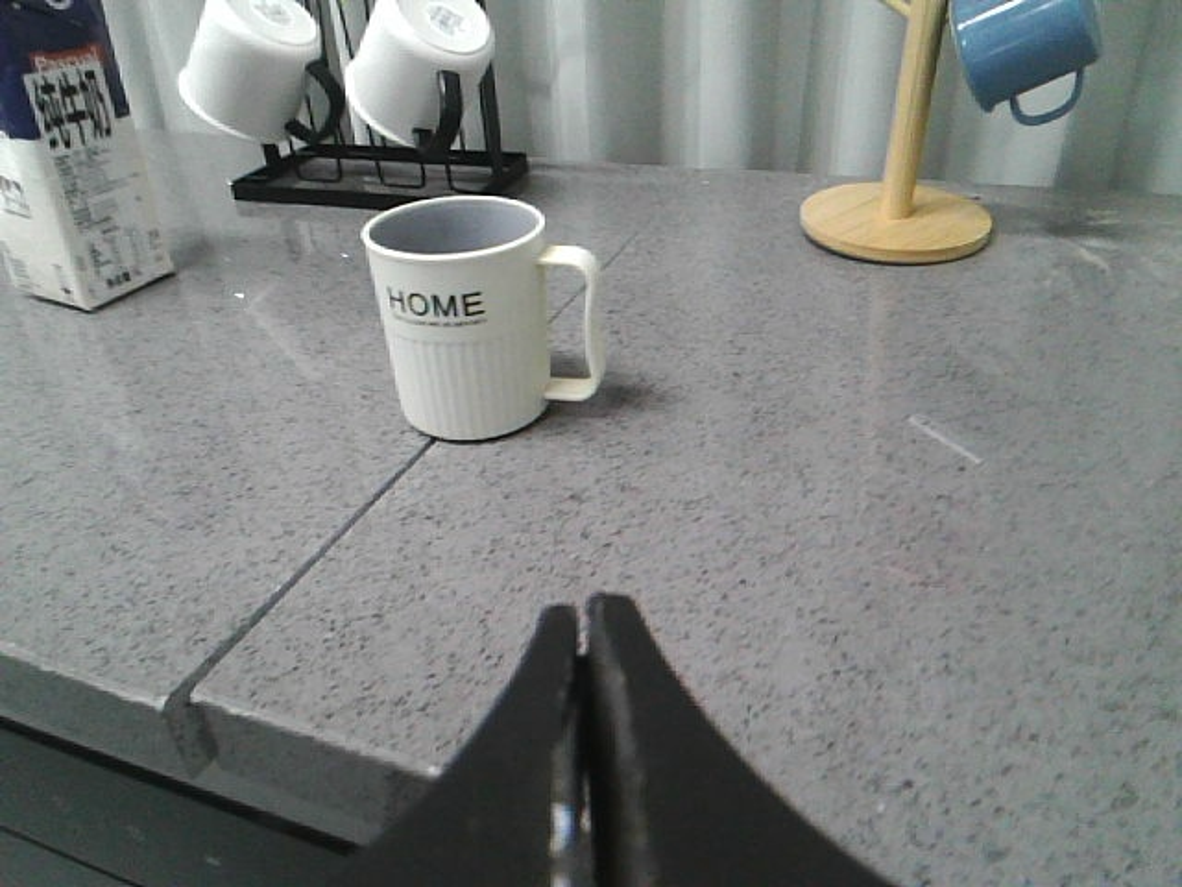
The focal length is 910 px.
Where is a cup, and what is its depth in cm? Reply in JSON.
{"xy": [457, 263], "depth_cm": 37.9}
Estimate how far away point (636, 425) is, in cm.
44.3
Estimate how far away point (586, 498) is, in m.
0.396
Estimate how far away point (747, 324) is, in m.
0.531
